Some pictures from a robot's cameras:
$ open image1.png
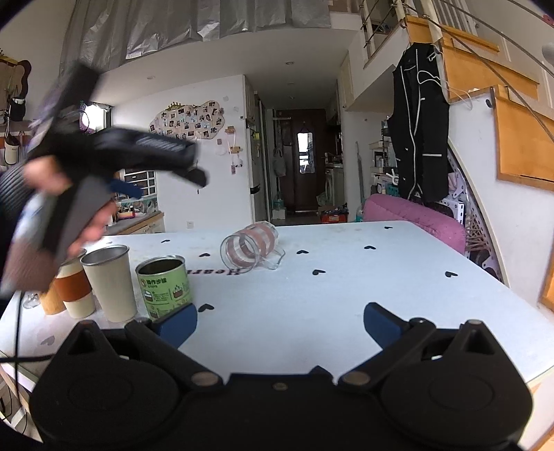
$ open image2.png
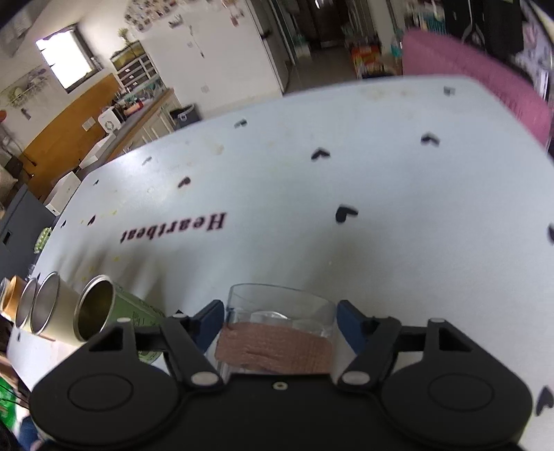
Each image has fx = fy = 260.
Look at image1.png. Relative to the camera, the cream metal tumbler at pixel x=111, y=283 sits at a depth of 11.3 inches.
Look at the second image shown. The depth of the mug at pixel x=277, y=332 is 4.6 inches.
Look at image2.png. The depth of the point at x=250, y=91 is 84.8 inches.
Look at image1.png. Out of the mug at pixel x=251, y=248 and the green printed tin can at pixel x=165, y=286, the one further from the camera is the mug.
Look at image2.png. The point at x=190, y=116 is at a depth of 86.1 inches.
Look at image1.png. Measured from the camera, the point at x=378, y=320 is 4.1 inches away.
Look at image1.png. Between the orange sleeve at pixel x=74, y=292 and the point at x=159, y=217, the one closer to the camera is the orange sleeve at pixel x=74, y=292.
